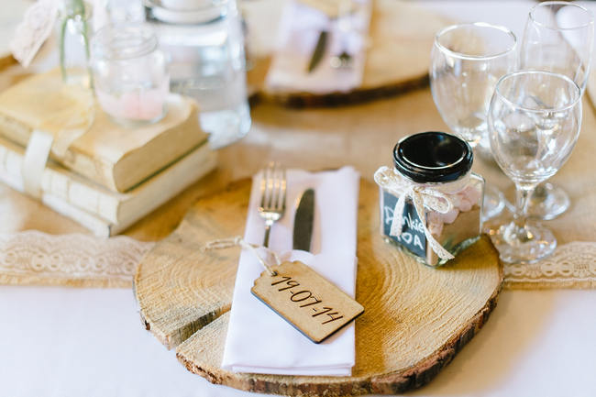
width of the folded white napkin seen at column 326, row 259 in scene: 9.6cm.
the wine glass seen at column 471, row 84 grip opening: 7.8cm.
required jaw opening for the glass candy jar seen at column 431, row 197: 8.5cm.
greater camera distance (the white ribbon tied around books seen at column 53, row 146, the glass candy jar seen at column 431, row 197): The white ribbon tied around books.
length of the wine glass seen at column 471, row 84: 17.9cm.
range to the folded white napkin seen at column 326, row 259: 87.0cm.
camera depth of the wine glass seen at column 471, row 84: 93.6cm.
